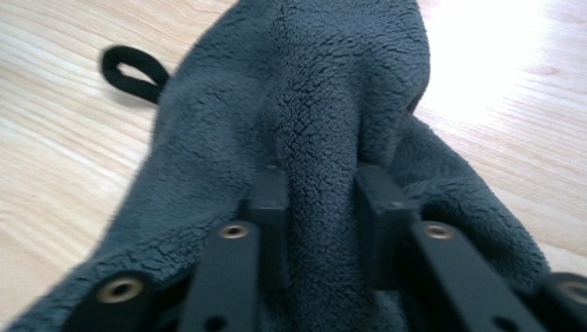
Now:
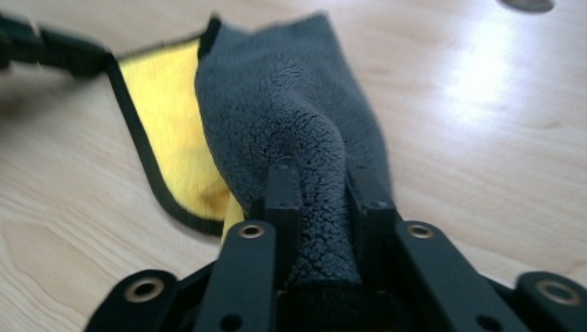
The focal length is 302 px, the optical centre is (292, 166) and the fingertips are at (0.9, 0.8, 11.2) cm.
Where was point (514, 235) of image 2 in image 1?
[583, 227]
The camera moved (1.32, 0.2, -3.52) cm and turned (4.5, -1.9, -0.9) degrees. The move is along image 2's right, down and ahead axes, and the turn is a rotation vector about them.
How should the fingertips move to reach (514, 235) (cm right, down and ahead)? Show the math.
Same point in image 1: (583, 227)
Lens distortion: small
Without the rotation = (583, 227) rotated by (-4.5, 1.9, 0.9) degrees = (608, 260)
Parallax in x = 608 - 514 = 94 px
Pixels from centre = 608 - 292 = 316 px
Depth = (focal length * move right - pixels from centre * move ahead) / parallax = (302 * 1.32 - 316 * (-3.52)) / 94 = (398.64 - (-1112.32)) / 94 = 1510.96 / 94 = 16.1 cm
Right of the camera ≈ 12.0 cm
Down from the camera ≈ 3.7 cm
Offset = (right, down, depth) - fingertips = (12.0, 3.7, 16.1) - (0.9, 0.8, 11.2) = (11.1, 2.9, 4.9) cm
Between the fingers? no
